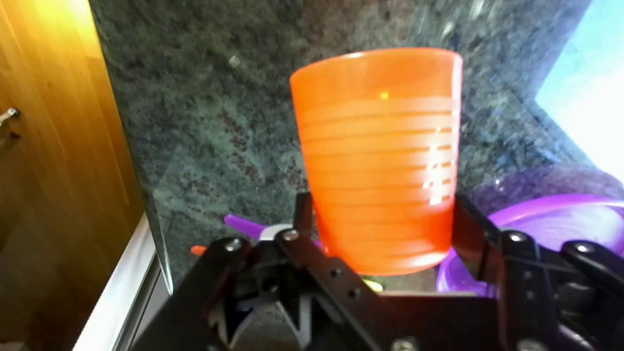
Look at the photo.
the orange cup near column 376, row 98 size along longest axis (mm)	86
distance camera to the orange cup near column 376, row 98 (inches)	4.9
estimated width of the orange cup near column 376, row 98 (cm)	6.2
